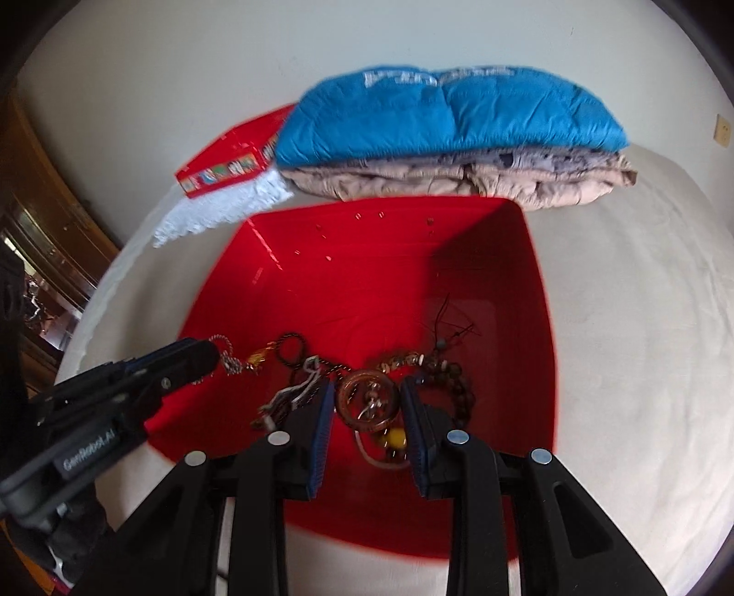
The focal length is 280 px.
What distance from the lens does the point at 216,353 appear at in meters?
0.139

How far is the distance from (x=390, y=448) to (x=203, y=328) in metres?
0.174

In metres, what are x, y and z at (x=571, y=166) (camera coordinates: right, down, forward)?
(0.243, -0.174, 0.236)

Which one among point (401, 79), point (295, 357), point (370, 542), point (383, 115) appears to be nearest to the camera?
point (370, 542)

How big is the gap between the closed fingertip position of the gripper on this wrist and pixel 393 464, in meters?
0.072

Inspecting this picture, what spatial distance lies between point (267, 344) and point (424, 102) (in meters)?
0.318

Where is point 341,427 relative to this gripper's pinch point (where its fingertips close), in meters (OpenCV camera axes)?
(-0.019, 0.045, 0.058)

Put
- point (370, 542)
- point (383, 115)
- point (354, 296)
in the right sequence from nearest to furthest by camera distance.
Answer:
point (370, 542) < point (354, 296) < point (383, 115)

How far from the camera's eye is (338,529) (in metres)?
0.116

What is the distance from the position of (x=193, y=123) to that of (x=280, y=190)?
0.507m

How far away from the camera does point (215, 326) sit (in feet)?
0.732

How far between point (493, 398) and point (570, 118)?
1.024 ft

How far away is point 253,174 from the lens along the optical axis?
16.10 inches

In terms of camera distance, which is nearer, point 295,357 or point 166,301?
point 295,357

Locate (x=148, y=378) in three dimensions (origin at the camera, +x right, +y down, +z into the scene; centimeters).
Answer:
(-9.0, 2.7, 8.8)

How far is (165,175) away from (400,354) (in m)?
1.009

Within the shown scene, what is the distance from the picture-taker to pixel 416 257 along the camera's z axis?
10.10 inches

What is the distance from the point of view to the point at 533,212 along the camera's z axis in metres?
0.254

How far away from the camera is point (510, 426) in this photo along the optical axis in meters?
0.157

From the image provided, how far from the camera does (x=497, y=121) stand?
22.6cm

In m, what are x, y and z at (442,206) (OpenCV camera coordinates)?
(0.059, -0.083, 0.206)

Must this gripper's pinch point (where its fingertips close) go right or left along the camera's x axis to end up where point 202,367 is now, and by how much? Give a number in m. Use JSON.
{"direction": "left", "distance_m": 0.088}

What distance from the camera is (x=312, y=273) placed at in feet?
0.914

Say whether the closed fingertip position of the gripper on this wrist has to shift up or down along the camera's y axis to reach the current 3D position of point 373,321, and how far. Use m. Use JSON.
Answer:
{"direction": "up", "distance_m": 0.030}

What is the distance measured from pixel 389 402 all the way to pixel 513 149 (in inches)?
11.94

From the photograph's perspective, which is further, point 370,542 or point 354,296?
point 354,296

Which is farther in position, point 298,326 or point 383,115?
point 383,115
